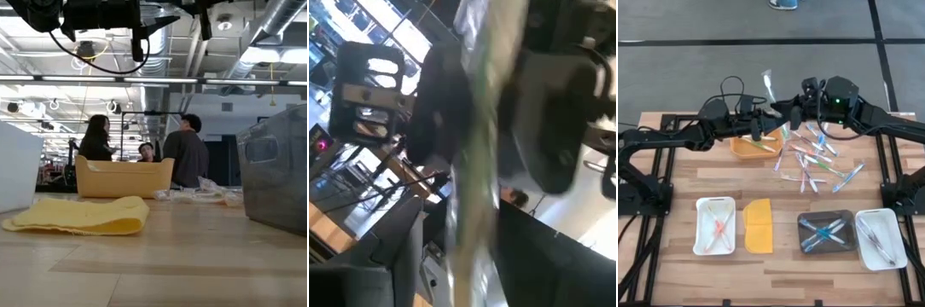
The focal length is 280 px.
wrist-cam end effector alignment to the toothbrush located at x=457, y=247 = left by 2 mm; down by 4 mm
